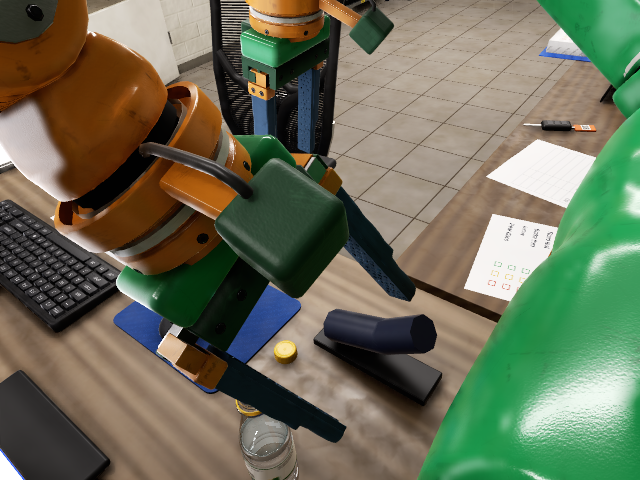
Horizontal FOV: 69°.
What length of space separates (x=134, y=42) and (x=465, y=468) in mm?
3619

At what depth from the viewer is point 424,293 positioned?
711mm

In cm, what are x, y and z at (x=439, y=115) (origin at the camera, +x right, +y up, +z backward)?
(71.9, 74.9, -282.1)

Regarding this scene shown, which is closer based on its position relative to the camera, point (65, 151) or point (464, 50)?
point (65, 151)

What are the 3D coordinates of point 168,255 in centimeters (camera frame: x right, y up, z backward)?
(-5.2, -0.5, -15.9)

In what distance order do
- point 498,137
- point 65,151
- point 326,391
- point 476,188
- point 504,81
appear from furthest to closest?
1. point 504,81
2. point 498,137
3. point 476,188
4. point 326,391
5. point 65,151

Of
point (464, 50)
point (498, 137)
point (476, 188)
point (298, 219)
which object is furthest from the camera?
point (464, 50)

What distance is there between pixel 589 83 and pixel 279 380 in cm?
120.6

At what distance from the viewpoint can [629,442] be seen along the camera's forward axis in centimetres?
9.3

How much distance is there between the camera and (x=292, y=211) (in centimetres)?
10.8

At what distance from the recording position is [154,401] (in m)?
0.602

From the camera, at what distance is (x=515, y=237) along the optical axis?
0.815 meters

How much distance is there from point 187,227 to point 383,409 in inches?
18.88

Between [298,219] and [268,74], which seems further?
[268,74]

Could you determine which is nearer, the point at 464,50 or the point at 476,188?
the point at 476,188

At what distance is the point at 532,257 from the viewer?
0.774 metres

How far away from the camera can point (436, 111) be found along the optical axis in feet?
9.402

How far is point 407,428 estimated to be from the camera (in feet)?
1.800

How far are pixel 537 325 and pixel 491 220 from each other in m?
0.772

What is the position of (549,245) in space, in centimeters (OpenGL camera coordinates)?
(38.8, -0.9, -79.3)

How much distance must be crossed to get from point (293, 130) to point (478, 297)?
97.8 cm

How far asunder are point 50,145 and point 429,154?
8.100 feet

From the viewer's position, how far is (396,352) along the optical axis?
0.552 meters
